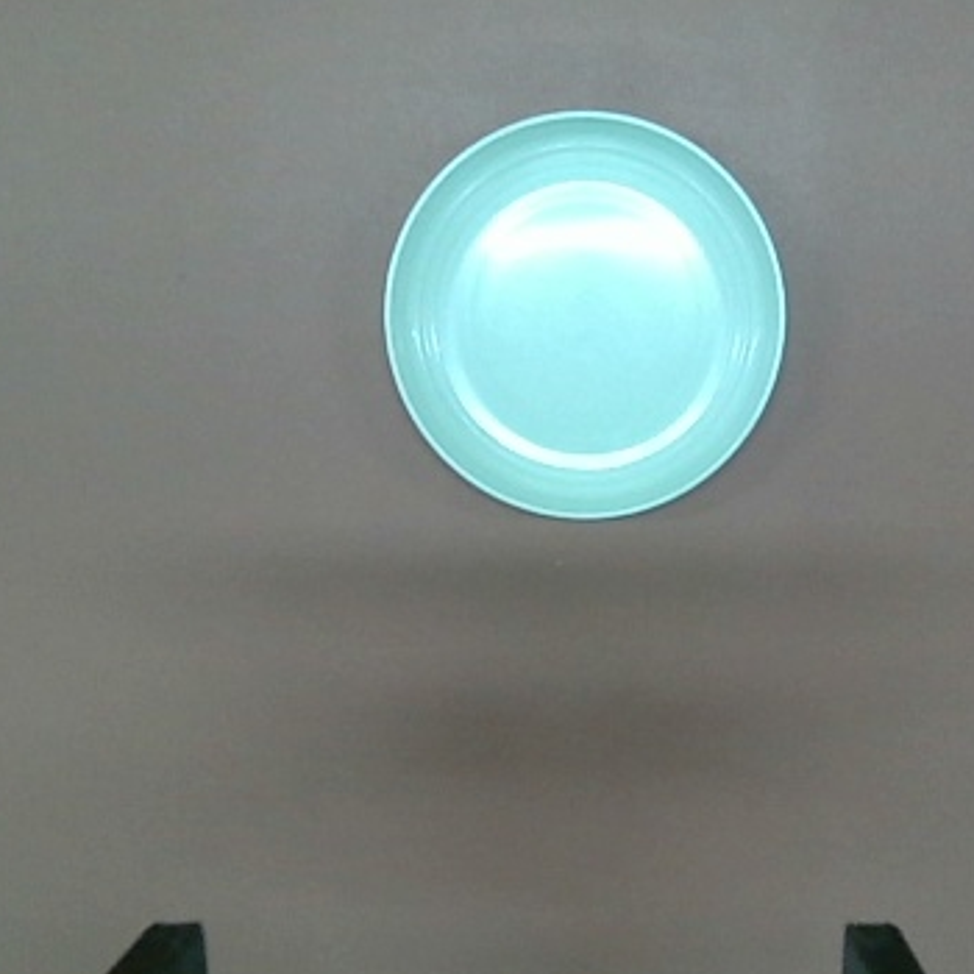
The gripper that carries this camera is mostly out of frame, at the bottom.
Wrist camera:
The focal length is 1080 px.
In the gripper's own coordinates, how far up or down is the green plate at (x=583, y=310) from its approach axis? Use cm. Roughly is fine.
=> 14 centimetres up
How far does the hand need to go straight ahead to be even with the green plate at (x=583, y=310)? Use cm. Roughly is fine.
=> ~40 centimetres
